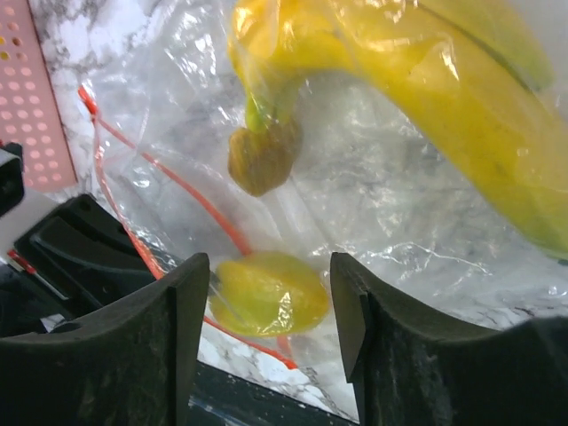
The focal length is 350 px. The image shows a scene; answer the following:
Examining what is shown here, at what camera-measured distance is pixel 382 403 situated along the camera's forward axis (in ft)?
0.250

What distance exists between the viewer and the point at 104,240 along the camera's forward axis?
0.249 metres

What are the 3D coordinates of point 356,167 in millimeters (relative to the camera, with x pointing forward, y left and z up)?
(209, -42, 28)

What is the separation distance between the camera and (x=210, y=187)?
29.1 cm

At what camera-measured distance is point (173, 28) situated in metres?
0.264

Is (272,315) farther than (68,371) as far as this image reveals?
Yes

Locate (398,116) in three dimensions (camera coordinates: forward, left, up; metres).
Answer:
(0.186, -0.061, 0.052)

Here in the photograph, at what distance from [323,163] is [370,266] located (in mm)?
72

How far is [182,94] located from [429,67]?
0.222 m

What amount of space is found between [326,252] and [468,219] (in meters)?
0.093

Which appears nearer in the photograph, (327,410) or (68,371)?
(68,371)

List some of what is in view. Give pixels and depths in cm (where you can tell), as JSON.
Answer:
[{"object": "banana", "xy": [444, 98]}, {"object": "lemon", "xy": [271, 293], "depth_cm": 22.2}]

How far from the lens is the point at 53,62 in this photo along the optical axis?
0.387m

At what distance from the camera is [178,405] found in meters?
0.101

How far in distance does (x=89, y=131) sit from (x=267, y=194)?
255 mm

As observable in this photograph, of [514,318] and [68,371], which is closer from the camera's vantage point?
[68,371]

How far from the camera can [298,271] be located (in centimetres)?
22.9

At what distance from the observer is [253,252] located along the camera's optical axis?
0.901ft
